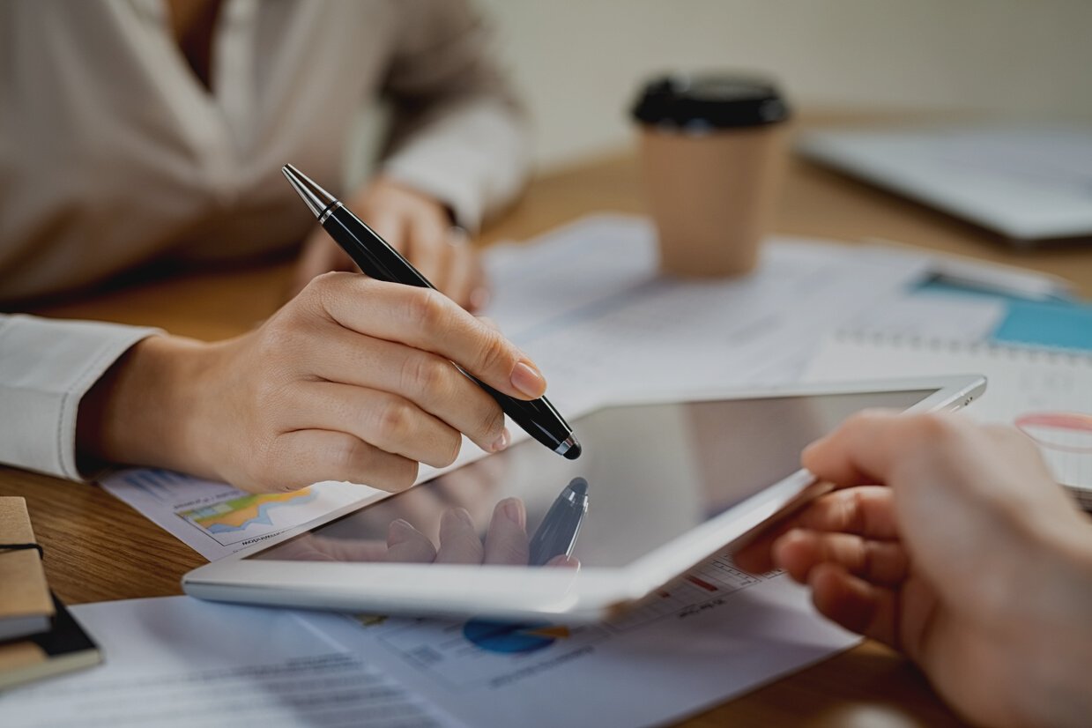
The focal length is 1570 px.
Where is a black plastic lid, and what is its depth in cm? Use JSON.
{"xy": [709, 103], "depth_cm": 79.7}
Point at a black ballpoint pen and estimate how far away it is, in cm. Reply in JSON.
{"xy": [409, 276], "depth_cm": 55.2}
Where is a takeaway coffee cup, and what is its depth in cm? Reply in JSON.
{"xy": [709, 168], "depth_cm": 80.9}
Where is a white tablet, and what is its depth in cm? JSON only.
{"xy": [570, 512], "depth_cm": 51.6}
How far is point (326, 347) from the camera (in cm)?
53.6
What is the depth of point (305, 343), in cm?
54.1
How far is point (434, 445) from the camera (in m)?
0.538
